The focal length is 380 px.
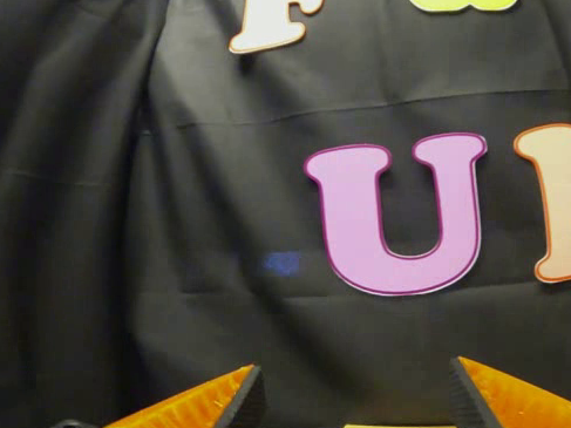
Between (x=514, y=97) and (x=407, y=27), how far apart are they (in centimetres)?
27.9

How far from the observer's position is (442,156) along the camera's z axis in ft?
1.928

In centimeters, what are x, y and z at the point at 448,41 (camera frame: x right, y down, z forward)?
(31.1, -39.2, 62.2)

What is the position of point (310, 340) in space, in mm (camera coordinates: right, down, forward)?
(40, 280, 693)

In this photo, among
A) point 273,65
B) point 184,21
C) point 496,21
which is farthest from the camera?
point 184,21

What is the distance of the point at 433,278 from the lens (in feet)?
1.958

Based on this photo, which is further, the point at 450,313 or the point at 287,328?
the point at 287,328

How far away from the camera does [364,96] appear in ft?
2.234

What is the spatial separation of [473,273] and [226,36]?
82.1 cm

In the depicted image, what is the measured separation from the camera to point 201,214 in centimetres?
79.3

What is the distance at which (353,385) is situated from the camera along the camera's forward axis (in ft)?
2.174

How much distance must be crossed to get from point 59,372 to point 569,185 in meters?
0.986

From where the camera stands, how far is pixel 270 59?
77.5 centimetres

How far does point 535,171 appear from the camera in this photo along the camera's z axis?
54.4 cm

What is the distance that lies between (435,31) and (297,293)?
26.01 inches

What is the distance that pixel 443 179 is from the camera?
586 mm

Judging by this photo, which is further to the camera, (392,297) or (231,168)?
(231,168)

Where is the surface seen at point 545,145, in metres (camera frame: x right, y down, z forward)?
(0.455, -0.136, 0.536)

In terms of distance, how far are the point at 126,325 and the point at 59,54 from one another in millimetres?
652

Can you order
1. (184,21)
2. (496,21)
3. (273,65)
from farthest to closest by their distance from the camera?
(184,21) → (273,65) → (496,21)

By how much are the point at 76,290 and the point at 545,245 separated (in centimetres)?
85.5

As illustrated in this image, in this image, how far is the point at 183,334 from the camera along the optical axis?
0.757 meters

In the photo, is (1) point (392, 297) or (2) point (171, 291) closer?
(1) point (392, 297)
